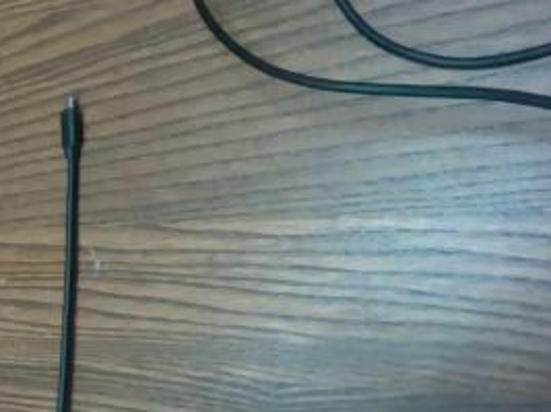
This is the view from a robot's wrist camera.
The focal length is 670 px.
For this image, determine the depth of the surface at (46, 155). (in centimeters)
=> ~34.9 centimeters
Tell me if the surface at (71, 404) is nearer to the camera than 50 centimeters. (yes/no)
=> Yes
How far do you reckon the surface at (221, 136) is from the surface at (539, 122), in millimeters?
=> ~133 millimeters
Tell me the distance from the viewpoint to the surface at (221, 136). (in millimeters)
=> ~325 millimeters
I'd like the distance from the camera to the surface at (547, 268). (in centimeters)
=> ~28.4 centimeters
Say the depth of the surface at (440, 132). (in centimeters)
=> ~30.1 centimeters
